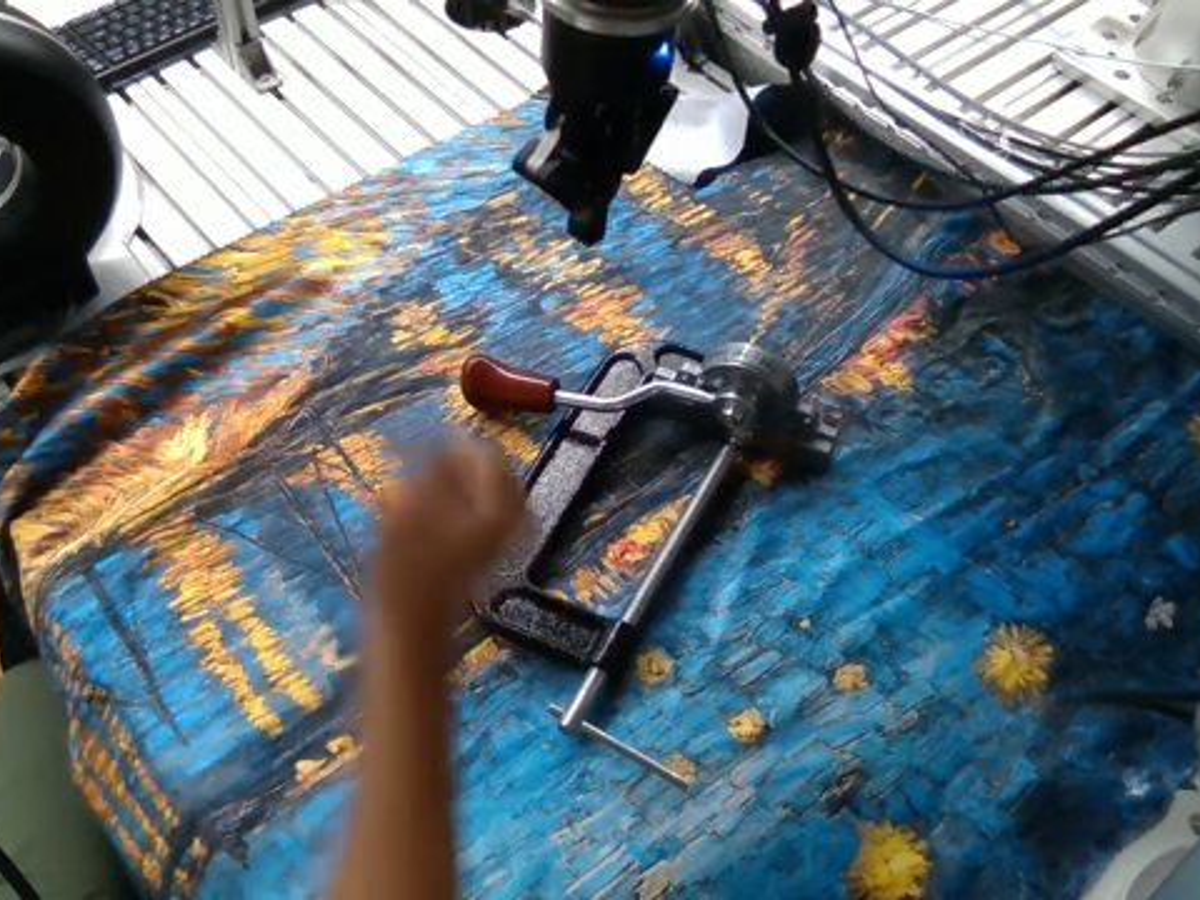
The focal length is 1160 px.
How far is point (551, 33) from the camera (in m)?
0.626
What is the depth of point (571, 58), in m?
0.625
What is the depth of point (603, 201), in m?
0.735
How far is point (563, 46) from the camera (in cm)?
62.4
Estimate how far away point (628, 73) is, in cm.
62.6
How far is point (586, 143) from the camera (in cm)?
67.5
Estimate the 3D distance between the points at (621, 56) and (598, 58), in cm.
1.2
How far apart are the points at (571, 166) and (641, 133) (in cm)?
5.5
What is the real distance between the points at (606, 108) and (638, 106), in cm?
2.2
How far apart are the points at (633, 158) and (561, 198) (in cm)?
6.9
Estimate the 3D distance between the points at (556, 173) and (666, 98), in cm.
10.0
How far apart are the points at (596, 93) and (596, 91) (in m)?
0.002
